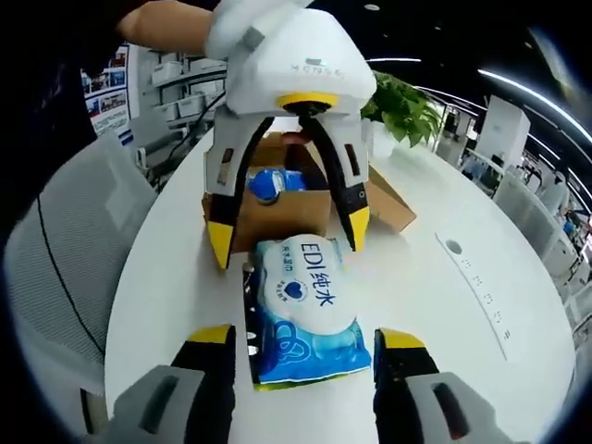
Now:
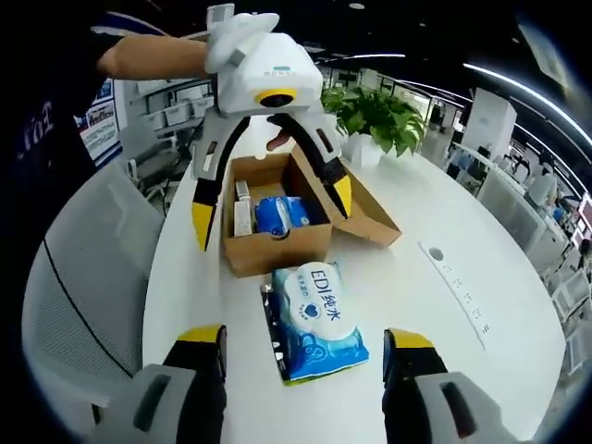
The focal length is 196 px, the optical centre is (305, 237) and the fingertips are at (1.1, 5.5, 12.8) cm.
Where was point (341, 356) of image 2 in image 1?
[333, 359]
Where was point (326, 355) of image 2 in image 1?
[308, 355]
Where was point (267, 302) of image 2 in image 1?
[249, 285]
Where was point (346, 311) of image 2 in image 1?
[343, 295]
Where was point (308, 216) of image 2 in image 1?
[307, 187]
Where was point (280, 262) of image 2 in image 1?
[267, 232]
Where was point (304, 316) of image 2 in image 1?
[283, 296]
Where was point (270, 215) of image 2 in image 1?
[264, 185]
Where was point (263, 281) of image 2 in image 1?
[246, 259]
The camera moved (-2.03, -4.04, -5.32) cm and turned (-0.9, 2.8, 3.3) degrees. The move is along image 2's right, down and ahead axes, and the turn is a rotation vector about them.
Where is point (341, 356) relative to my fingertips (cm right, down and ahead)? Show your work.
In image 1: (333, 359)
Lens distortion: too large to triangulate
Depth by eye ≈ 18.3 cm
Right of the camera ≈ 4.0 cm
Down from the camera ≈ 13.1 cm
Offset = (right, down, depth) - fingertips = (4.0, 13.1, 18.3) - (1.1, 5.5, 12.8) = (2.9, 7.6, 5.5) cm
Would closing now pinch that exact spot? no
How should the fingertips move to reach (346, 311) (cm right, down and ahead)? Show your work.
In image 1: (343, 295)
Lens distortion: too large to triangulate
Depth by eye ≈ 20.7 cm
Right of the camera ≈ 4.7 cm
Down from the camera ≈ 8.4 cm
Offset = (right, down, depth) - fingertips = (4.7, 8.4, 20.7) - (1.1, 5.5, 12.8) = (3.6, 2.9, 7.9) cm
Would closing now pinch that exact spot? no
